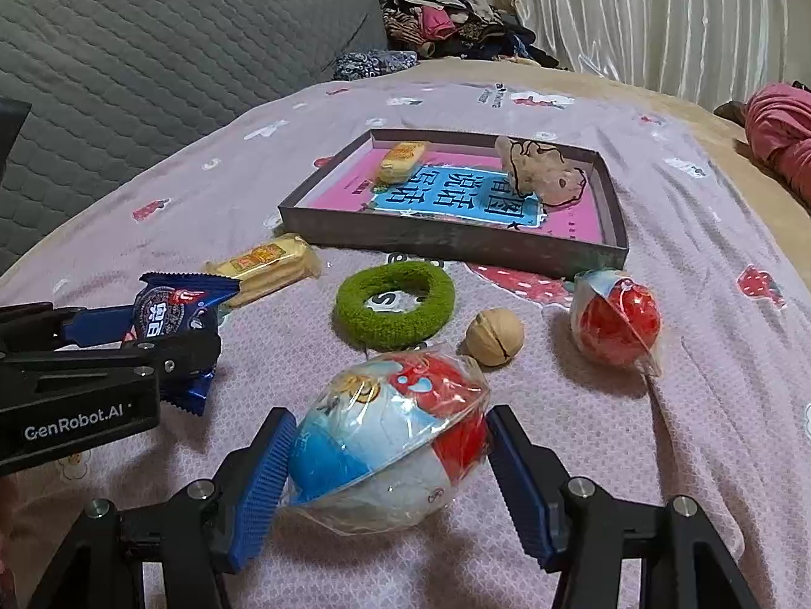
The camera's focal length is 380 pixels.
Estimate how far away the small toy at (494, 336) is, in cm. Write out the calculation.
Actual size ≈ 3.0 cm
Edges: (475, 318), (515, 355)
Size in the image = √((515 − 475)² + (355 − 318)²) = 54 px
Depth = focal length × actual size / size in the image = 380 × 3.0 / 54 = 21.1 cm
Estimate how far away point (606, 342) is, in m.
0.172
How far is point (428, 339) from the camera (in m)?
0.226
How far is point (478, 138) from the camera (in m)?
0.433
